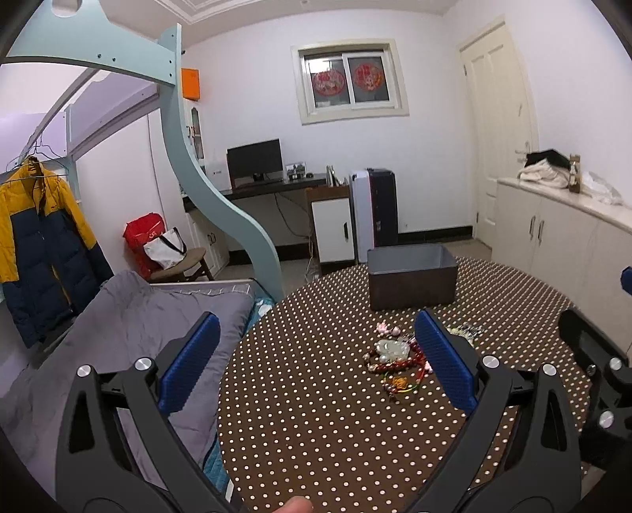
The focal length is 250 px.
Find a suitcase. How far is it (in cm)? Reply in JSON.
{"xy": [374, 191], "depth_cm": 169.7}
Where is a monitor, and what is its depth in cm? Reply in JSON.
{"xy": [260, 157], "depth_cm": 205.4}
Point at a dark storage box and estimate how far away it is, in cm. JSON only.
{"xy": [407, 276], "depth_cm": 33.5}
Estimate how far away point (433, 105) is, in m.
1.898
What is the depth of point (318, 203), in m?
1.666
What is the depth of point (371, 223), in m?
1.789
